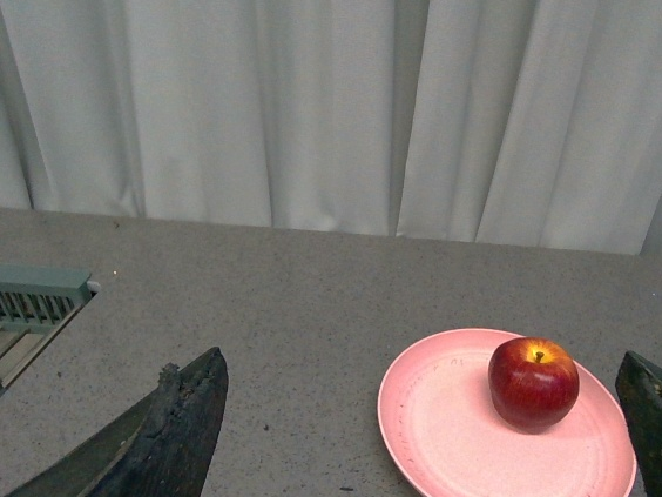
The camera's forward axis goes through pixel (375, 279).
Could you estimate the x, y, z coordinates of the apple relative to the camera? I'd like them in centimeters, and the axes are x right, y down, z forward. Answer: (13.5, 8.1, 39.9)
